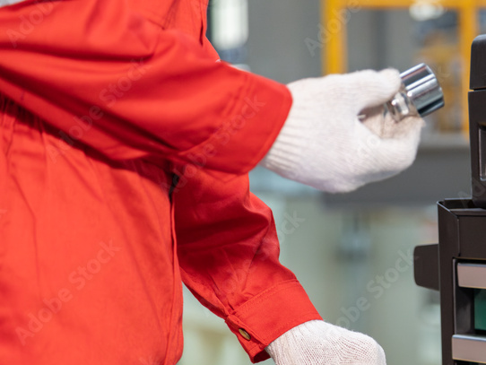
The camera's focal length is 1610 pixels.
Query: Do you know how wide the white knit glove at (x=341, y=132) is, in centimeters? Number only.
Result: 12
